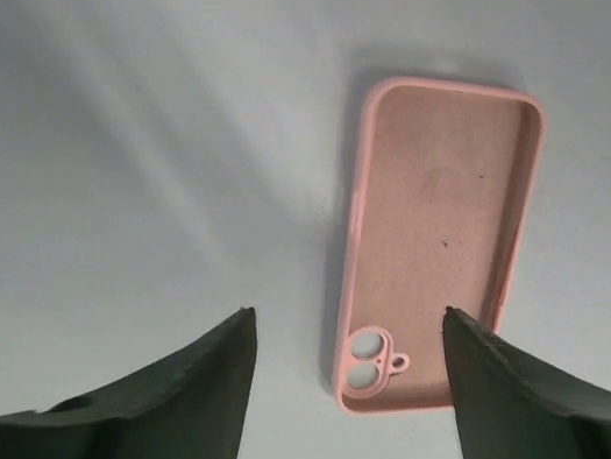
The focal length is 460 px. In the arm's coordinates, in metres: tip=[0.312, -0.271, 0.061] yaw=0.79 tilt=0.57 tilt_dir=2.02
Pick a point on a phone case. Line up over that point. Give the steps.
Phone case: pixel (448, 154)
Spot straight below the gripper: (327, 269)
Gap right in the image ≈ 0.051 m
Gap up in the image ≈ 0.046 m
Image right, in the arm's axes = (cos(yaw), sin(yaw)) = (cos(0.79), sin(0.79)) = (0.704, 0.710)
Image up, in the arm's axes = (-sin(yaw), cos(yaw)) = (-0.710, 0.704)
Move = gap right · image right + gap up · image up = 0.051 · (0.704, 0.710) + 0.046 · (-0.710, 0.704) = (0.003, 0.069) m
New position = tip + move = (0.312, -0.271) + (0.003, 0.069) = (0.315, -0.202) m
Length of the move = √(0.003² + 0.069²) = 0.069 m
Lined up already (within 0.02 m)? 0.069 ≥ 0.02, so no
